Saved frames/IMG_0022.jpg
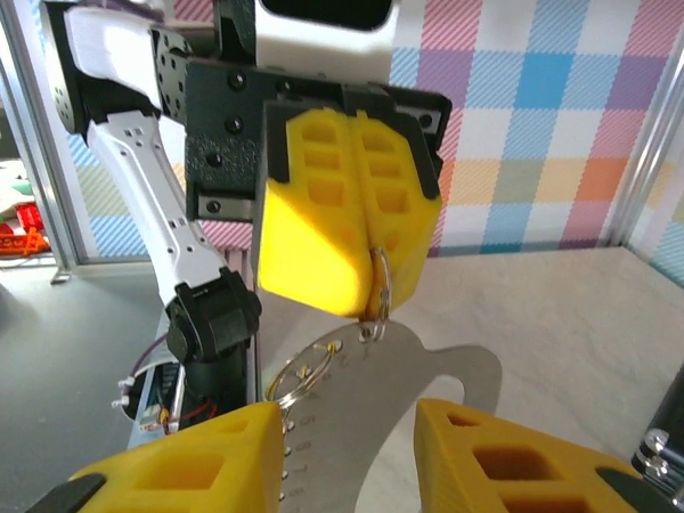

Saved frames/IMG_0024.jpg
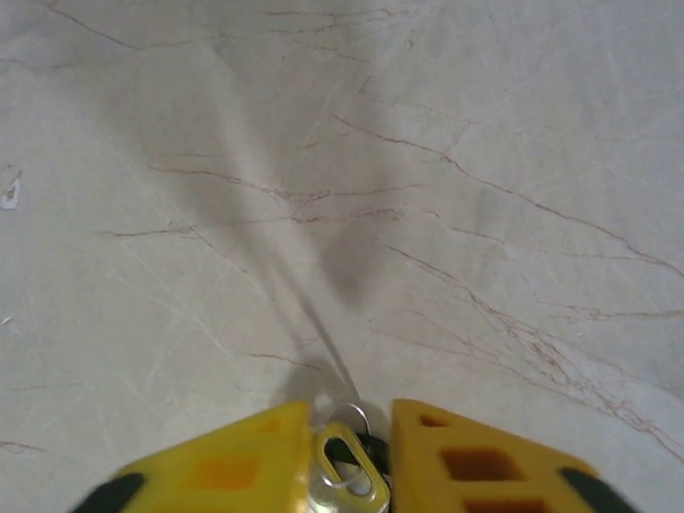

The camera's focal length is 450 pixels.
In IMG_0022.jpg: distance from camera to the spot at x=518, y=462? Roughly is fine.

72 millimetres.

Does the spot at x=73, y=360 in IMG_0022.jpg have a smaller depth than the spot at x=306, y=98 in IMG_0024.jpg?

No.

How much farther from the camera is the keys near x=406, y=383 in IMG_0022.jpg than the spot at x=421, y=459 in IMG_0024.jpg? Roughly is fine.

69 millimetres.

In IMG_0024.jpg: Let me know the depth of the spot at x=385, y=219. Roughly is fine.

105 millimetres.

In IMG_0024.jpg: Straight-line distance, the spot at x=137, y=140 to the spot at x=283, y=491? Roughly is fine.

94 millimetres.

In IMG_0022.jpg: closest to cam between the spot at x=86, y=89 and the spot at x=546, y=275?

The spot at x=86, y=89.

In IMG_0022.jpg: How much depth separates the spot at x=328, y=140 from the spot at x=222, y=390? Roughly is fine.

348 millimetres.

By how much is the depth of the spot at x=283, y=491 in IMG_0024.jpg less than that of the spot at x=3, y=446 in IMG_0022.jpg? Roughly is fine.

377 millimetres.

